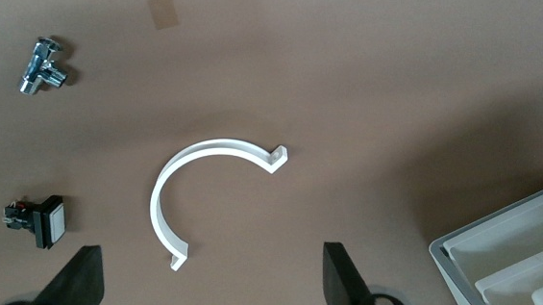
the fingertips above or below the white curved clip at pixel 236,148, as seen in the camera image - below
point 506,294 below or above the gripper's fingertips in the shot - below
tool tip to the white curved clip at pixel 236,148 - 9 inches
